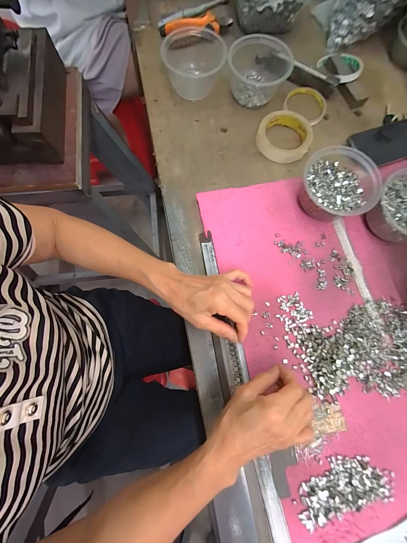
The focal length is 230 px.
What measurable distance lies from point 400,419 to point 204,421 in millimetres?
279

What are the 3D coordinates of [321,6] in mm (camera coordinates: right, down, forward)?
(260, -592, 536)

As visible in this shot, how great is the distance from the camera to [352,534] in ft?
0.96

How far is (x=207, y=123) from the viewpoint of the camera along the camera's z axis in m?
0.45

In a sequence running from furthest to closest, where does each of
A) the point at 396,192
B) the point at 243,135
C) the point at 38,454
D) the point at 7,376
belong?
the point at 243,135, the point at 396,192, the point at 38,454, the point at 7,376

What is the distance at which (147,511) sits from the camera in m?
0.24

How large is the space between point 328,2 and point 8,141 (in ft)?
2.39

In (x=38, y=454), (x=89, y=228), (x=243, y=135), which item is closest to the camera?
(x=38, y=454)

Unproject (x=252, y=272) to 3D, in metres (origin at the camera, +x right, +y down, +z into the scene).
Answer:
(0.078, 0.002, 0.374)

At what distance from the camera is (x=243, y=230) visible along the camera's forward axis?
0.39 meters

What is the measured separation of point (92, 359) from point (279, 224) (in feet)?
1.32

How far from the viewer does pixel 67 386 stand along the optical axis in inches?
12.73

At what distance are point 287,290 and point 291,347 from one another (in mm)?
87

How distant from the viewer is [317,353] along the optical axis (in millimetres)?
342

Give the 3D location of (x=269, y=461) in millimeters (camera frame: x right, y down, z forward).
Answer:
(89, 261, 310)

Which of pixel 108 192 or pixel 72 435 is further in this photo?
pixel 108 192

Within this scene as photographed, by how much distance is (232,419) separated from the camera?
253mm

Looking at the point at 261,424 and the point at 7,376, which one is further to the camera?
the point at 261,424

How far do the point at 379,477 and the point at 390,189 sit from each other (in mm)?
409

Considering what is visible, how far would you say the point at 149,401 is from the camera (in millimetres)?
473

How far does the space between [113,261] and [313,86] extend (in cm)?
52.5

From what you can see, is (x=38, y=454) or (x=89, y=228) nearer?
(x=38, y=454)

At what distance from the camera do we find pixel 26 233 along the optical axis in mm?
257
